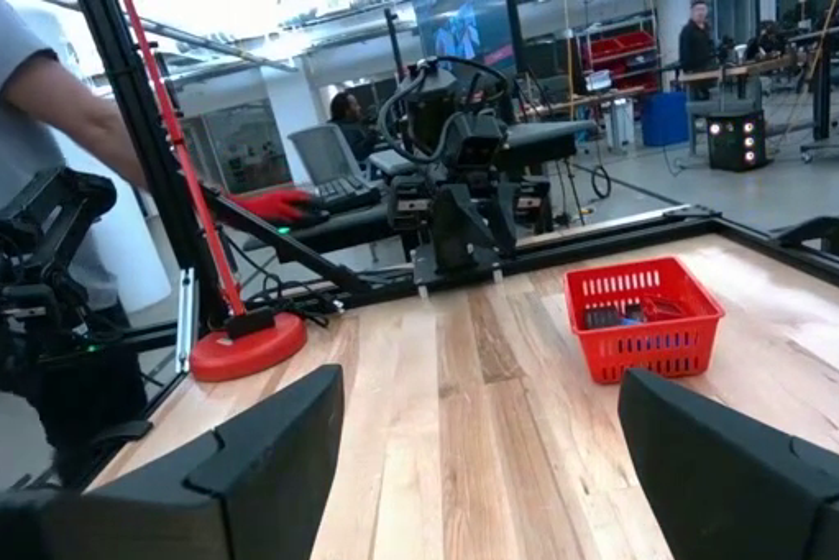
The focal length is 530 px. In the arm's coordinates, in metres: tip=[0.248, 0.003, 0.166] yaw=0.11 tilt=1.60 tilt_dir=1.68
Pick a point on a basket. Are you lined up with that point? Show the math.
Basket: at (665, 345)
Going straight down, the gripper lands: below the picture
Offset right in the picture ≈ 0.142 m
Offset up in the picture ≈ 0.286 m
Picture right, in the arm's axes = (cos(yaw), sin(yaw)) = (cos(0.11), sin(0.11)) = (0.994, 0.110)
Picture up, in the arm's axes = (-sin(yaw), cos(yaw)) = (-0.110, 0.994)
Move = offset right × picture right + offset up × picture up = 0.142 × (0.994, 0.110) + 0.286 × (-0.110, 0.994) = (0.110, 0.300) m
Goal = tip + move = (0.248, 0.003) + (0.110, 0.300) = (0.358, 0.303) m
Length of the move = √(0.110² + 0.300²) = 0.320 m
Lined up (within 0.02 m)? 0.320 ≥ 0.02, so no
